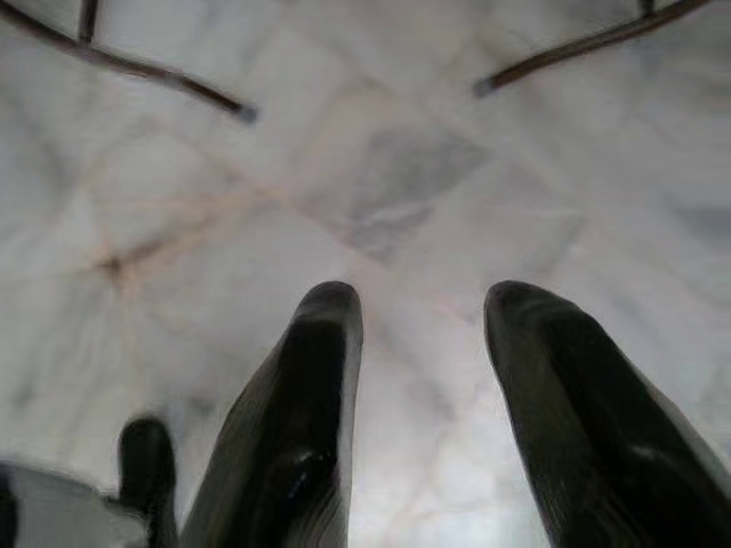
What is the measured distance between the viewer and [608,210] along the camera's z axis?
0.777 metres

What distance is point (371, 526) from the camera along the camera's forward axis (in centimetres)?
60.3

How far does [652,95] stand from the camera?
0.817 meters

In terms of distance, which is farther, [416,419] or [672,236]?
[672,236]

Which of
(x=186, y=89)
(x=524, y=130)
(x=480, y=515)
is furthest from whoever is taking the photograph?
(x=524, y=130)

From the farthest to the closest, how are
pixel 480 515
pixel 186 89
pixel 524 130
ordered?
1. pixel 524 130
2. pixel 186 89
3. pixel 480 515

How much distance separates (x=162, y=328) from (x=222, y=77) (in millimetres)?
443

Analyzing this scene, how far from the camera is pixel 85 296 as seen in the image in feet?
2.224

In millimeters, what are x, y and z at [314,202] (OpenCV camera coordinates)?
(-80, -102, 707)

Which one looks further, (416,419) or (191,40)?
(191,40)

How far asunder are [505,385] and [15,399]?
780 millimetres

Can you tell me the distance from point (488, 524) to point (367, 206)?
47.6 centimetres

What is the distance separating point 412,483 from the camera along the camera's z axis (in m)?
0.614

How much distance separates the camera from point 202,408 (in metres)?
0.638

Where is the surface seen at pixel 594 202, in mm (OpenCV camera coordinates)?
(389, -112, 776)

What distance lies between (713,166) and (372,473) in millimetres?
783

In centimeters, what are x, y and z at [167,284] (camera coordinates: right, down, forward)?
(-29.5, 2.4, 67.7)

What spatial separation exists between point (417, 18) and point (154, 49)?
0.474 metres

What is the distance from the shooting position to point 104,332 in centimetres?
66.3

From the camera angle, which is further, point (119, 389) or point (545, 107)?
point (545, 107)

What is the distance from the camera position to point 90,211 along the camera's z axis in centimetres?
72.8

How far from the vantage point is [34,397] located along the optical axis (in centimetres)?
64.3

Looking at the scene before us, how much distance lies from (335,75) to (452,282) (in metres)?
0.421
